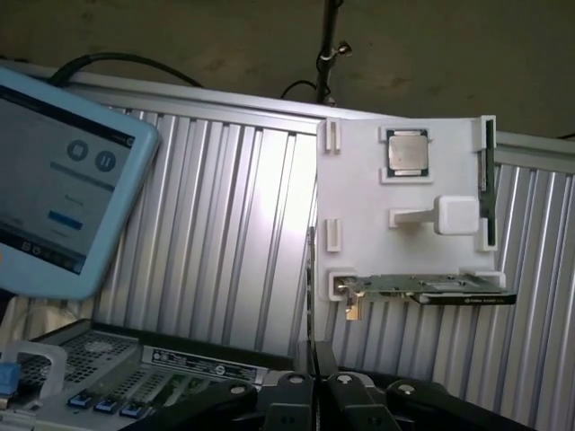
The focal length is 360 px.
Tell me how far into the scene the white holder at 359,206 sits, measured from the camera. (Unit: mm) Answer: 401
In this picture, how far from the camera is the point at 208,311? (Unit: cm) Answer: 41.2
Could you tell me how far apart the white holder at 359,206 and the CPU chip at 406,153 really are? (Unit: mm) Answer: 78
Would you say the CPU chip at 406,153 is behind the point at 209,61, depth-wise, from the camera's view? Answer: no
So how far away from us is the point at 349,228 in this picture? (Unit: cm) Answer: 40.0
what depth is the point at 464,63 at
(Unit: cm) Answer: 127.8
